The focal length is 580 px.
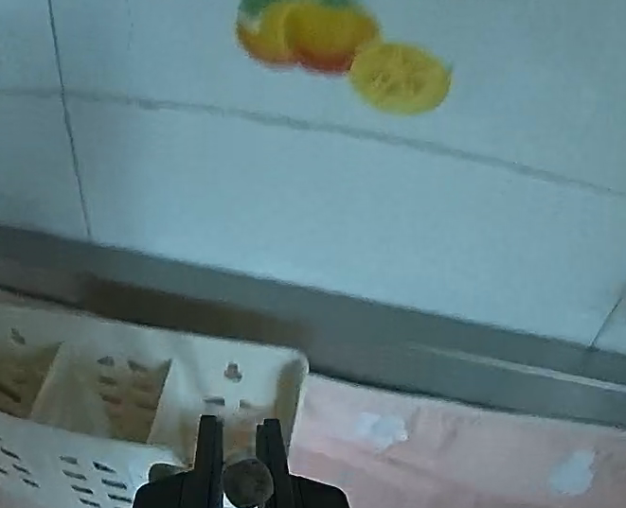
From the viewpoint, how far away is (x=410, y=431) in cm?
36.4

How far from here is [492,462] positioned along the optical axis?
362 mm

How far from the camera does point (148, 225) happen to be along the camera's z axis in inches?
13.51

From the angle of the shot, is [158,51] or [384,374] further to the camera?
[384,374]

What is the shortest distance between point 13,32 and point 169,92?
96mm

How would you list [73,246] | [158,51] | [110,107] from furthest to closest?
[73,246] > [110,107] > [158,51]

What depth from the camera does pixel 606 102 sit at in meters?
0.241

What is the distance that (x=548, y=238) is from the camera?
11.63 inches

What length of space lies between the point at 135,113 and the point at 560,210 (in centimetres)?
22.6

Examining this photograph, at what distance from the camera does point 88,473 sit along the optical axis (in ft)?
0.853

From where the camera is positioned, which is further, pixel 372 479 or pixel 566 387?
pixel 372 479

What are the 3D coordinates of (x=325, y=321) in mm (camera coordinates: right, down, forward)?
(7, 39, 341)

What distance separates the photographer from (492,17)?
22.8cm

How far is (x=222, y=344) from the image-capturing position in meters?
0.281

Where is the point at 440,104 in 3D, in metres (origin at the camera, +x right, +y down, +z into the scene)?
(0.060, -0.069, 0.260)

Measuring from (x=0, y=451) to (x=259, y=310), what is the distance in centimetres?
17.1

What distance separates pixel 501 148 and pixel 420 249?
77 millimetres

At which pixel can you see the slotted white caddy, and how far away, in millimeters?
(80,451), 242 millimeters
